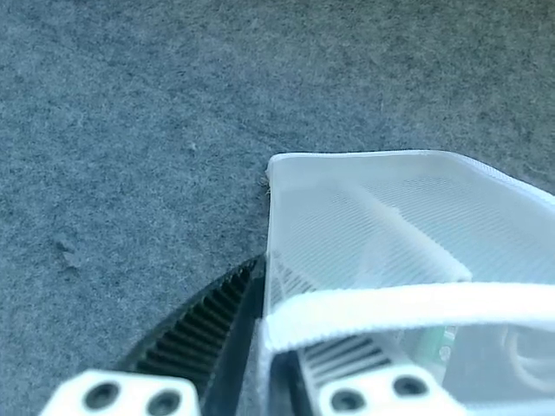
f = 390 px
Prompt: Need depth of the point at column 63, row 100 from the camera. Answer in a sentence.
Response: It's roughly 27.4 cm from the lens.

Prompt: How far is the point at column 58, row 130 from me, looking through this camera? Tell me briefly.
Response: 27.1 cm or so.

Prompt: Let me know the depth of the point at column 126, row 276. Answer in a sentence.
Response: I'd estimate 25.4 cm.

